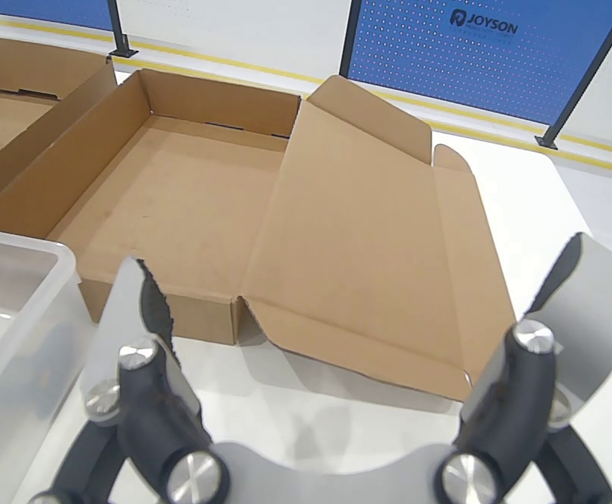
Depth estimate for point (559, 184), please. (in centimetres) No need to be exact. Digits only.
52

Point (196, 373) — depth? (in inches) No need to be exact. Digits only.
12

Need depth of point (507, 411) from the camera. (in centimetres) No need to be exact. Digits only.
7

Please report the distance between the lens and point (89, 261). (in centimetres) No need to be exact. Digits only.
35

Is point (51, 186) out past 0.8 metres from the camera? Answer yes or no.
no

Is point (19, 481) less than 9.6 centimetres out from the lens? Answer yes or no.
no

